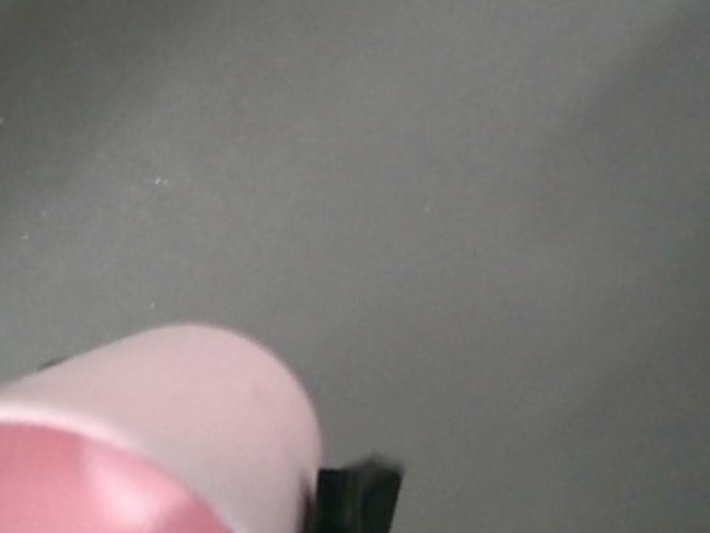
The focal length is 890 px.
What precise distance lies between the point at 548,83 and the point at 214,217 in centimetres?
20.2

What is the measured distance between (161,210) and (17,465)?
336 mm

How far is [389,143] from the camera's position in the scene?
0.486 m

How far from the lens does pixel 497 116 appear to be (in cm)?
47.2

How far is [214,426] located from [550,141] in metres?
0.347

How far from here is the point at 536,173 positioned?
0.478 meters

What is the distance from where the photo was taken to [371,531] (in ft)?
0.528

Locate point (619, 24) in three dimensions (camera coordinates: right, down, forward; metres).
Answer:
(0.134, -0.123, 0.447)

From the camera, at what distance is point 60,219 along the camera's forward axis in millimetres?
533

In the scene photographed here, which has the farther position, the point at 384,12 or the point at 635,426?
the point at 635,426

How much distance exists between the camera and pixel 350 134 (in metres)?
0.488

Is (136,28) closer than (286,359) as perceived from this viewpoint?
Yes

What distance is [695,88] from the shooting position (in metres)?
0.451

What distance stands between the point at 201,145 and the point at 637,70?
24.0 centimetres

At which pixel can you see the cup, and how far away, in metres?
(173,412), 0.158 metres

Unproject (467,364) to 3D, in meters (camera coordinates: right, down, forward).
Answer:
(0.065, 0.056, 0.519)

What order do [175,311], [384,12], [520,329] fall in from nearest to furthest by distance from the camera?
[384,12]
[520,329]
[175,311]

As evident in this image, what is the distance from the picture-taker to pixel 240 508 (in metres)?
0.138
